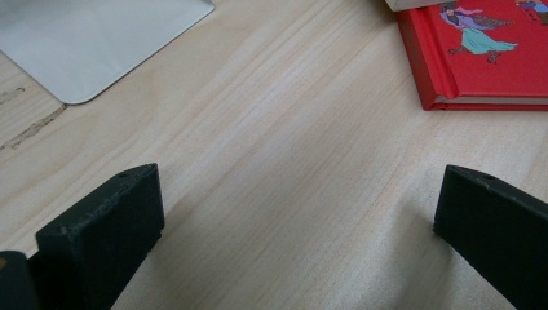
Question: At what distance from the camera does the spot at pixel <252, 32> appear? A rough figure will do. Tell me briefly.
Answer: It's roughly 139 millimetres from the lens.

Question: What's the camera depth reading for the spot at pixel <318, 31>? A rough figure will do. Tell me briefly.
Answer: The spot at pixel <318, 31> sits about 140 millimetres away.

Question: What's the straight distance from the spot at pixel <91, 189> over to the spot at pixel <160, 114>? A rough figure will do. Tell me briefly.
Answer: Close to 38 millimetres.

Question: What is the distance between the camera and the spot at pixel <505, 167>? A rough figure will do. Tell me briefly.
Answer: The camera is 106 millimetres from the spot at pixel <505, 167>.

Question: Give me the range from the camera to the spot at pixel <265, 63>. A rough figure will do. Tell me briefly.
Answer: Close to 129 millimetres.

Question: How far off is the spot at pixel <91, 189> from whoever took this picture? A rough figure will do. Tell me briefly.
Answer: Estimated at 101 millimetres.

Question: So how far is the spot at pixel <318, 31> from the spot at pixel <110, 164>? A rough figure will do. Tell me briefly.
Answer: It's about 112 millimetres.

